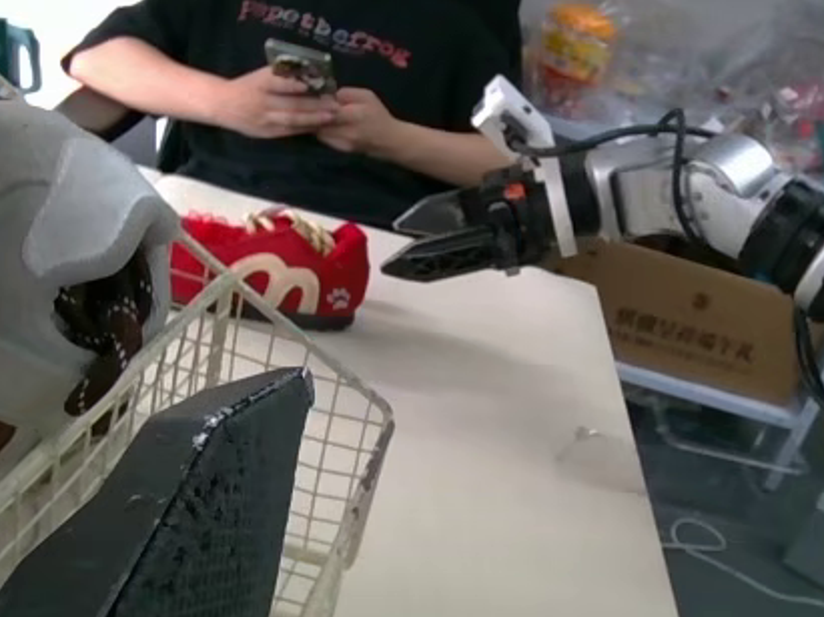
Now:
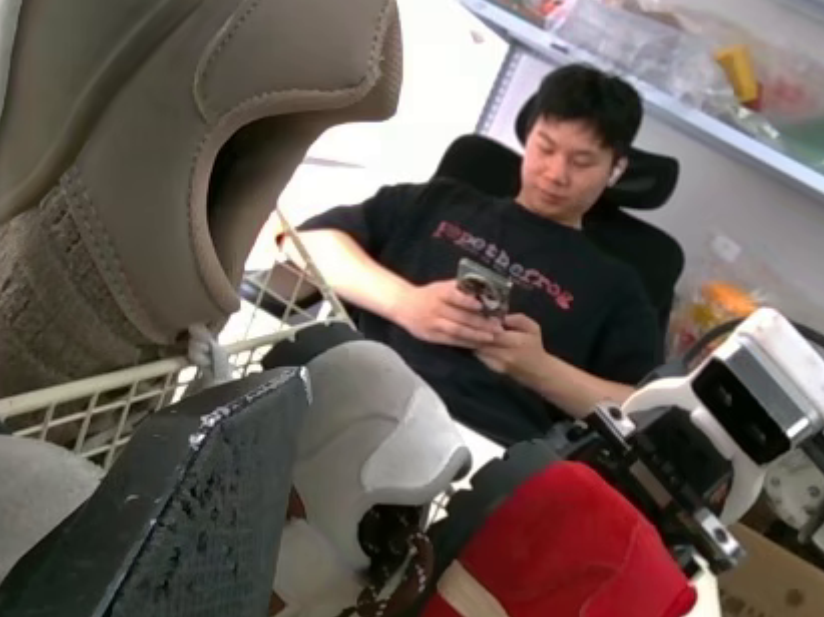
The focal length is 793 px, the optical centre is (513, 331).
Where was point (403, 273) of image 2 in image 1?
[215, 69]
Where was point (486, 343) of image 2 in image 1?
[325, 124]
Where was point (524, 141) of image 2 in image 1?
out of view
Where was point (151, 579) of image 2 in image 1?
on the gripper
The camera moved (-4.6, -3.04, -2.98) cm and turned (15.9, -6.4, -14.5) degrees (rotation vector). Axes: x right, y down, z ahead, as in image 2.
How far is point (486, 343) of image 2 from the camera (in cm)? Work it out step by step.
Match in image 1: (325, 124)
Lens distortion: small
With the camera's turn undone = (325, 124) rotated by (-15.9, 6.4, 14.5) degrees = (449, 321)
Parallax in x = 449 - 486 = -37 px
Pixels from centre = 449 - 513 = -64 px
Depth = (focal length * move right - pixels from centre * move ahead) / parallax = (793 * (-4.6) - (-64) * (-2.98)) / (-37) = (-3647.8 - 190.72) / (-37) = -3838.52 / (-37) = 103.7 cm
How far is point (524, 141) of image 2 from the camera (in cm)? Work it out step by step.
Match in image 1: out of view, so can't triangulate
Estimated depth ≈ 129.1 cm
